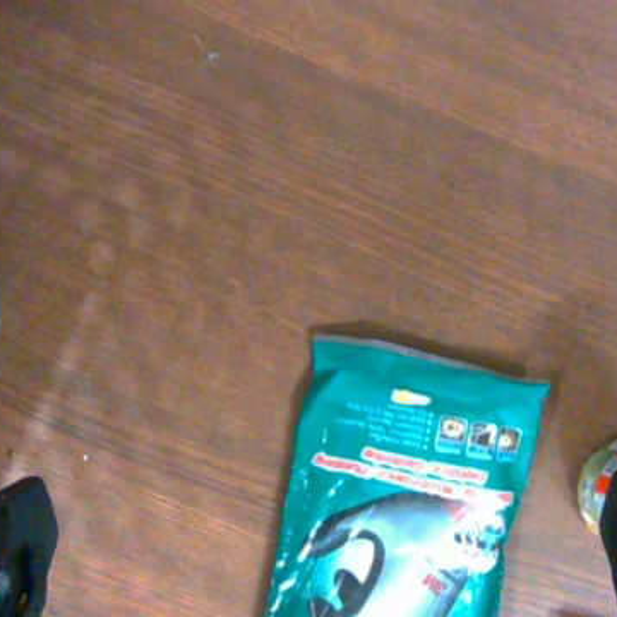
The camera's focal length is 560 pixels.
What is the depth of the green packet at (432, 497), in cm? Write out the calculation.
Real size ≈ 12.8 cm
Endpoints: (291, 472), (514, 513)
Size in the image = √((514 - 291)² + (513 - 472)²) = 227 px
Depth = focal length × real size / size in the image = 560 × 12.8 / 227 = 31.6 cm
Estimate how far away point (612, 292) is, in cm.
35.0
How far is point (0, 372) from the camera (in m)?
0.327
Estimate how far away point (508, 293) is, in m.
0.346
